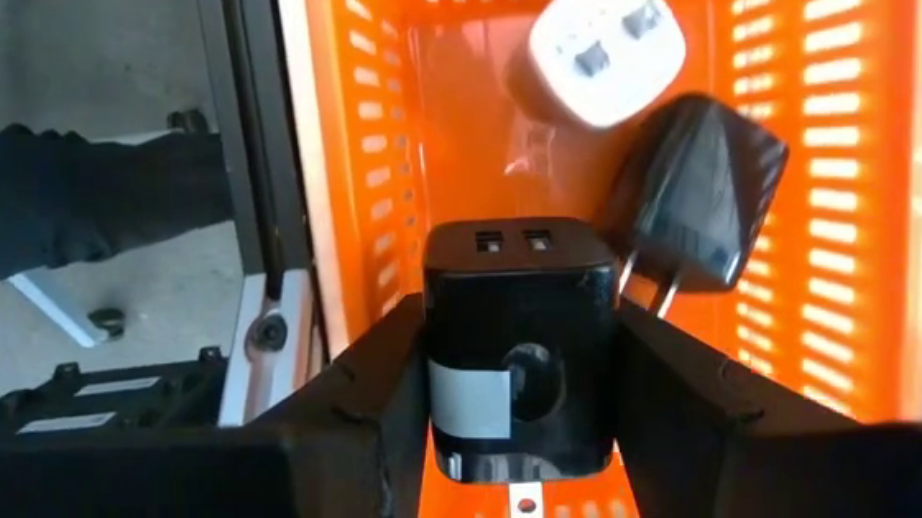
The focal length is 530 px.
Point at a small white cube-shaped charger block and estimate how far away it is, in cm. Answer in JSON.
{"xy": [605, 40], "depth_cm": 11.7}
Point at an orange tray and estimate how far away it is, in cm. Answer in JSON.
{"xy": [426, 153], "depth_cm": 15.5}
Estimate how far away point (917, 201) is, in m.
0.10
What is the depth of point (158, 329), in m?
0.94
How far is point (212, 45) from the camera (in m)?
0.15
